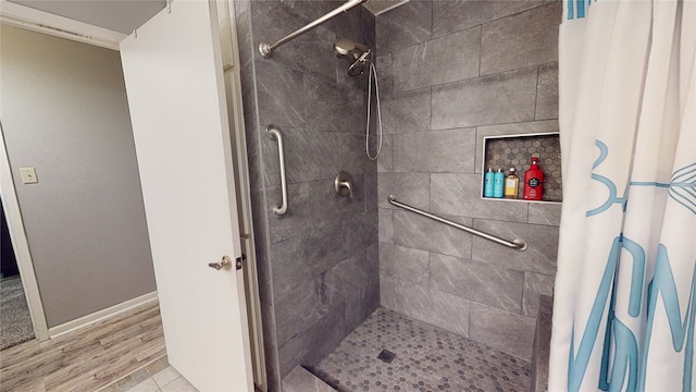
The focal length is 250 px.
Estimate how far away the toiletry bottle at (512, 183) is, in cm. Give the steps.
Edges: (512, 167), (510, 198)
True span ≈ 18.7 cm
Span in the image = √((512 - 510)² + (198 - 167)²) = 31 px
Distance from the camera = focal length × true span / span in the image = 250 × 18.7 / 31 = 150.8 cm
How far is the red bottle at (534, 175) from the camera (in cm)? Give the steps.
Edges: (535, 155), (532, 200)
True span ≈ 24.8 cm
Span in the image = √((535 - 532)² + (200 - 155)²) = 45 px
Distance from the camera = focal length × true span / span in the image = 250 × 24.8 / 45 = 137.8 cm
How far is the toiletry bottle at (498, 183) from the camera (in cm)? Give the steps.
Edges: (500, 168), (497, 198)
True span ≈ 17.8 cm
Span in the image = √((500 - 497)² + (198 - 168)²) = 30 px
Distance from the camera = focal length × true span / span in the image = 250 × 17.8 / 30 = 148.3 cm
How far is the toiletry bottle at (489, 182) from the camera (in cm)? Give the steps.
Edges: (489, 167), (488, 197)
True span ≈ 18.4 cm
Span in the image = √((489 - 488)² + (197 - 167)²) = 30 px
Distance from the camera = focal length × true span / span in the image = 250 × 18.4 / 30 = 153.3 cm
